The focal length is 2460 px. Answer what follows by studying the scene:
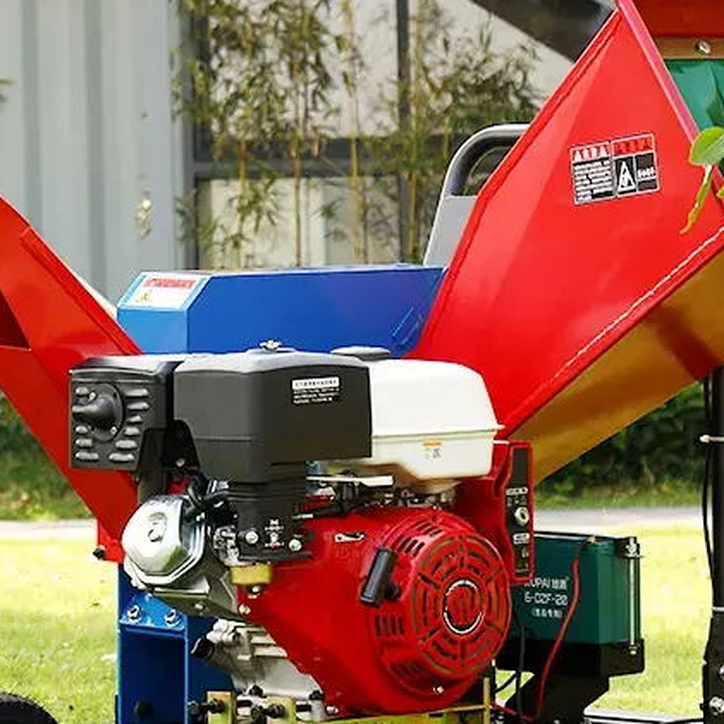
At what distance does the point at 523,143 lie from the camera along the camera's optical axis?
5.67 metres

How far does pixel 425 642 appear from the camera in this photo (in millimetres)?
5212

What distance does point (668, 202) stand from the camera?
5327 mm

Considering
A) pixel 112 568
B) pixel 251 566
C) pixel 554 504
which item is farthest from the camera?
pixel 554 504

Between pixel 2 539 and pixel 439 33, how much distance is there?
16.5 feet

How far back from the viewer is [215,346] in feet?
18.2

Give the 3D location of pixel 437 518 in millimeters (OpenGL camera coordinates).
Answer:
(164, -340, -5337)

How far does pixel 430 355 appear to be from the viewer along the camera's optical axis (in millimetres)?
5764

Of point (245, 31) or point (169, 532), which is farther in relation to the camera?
point (245, 31)

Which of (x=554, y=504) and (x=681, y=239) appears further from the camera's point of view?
(x=554, y=504)

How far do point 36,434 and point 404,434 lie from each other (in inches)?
40.7

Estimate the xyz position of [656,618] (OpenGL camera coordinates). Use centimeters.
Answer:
(117, -102, -977)

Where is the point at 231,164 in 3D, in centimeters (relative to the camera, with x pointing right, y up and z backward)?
(-85, 129, -1609)

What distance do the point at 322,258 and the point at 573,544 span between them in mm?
10343

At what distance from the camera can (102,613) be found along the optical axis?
10.1 metres

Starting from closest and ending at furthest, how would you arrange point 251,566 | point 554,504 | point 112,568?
point 251,566, point 112,568, point 554,504

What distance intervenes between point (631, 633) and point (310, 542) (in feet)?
3.39

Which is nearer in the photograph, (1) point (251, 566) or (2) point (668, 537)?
(1) point (251, 566)

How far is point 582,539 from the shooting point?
587 cm

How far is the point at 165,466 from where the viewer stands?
210 inches

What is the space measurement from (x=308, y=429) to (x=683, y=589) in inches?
226

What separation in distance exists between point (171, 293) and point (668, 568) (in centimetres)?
601

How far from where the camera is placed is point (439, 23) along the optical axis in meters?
16.0
